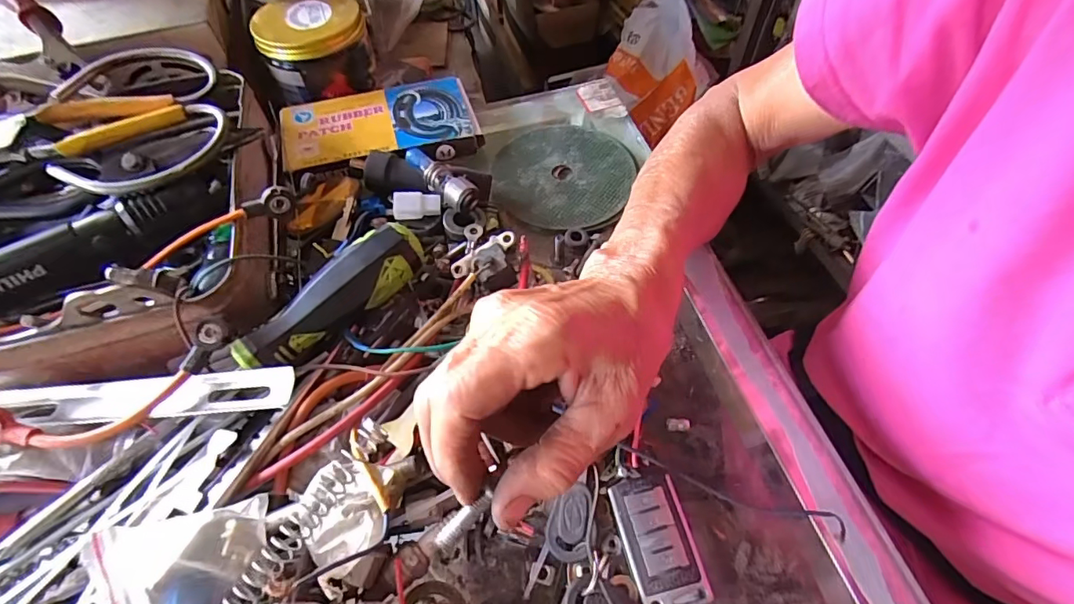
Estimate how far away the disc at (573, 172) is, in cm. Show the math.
Opposite edges: (490, 170), (638, 170)
Real size across the view ~ 10.8 cm
Apparent size = 638 - 490 = 148 px
Focal length ~ 510 px
Distance from the camera = focal length * real size / apparent size = 510 * 10.8 / 148 = 37.2 cm
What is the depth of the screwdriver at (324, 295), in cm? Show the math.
Opposite edges: (240, 368), (411, 229)
Real size across the view ~ 11.6 cm
Apparent size = sqrt((411 - 240)**2 + (368 - 229)**2) = 220 px
Distance from the camera = focal length * real size / apparent size = 510 * 11.6 / 220 = 26.9 cm
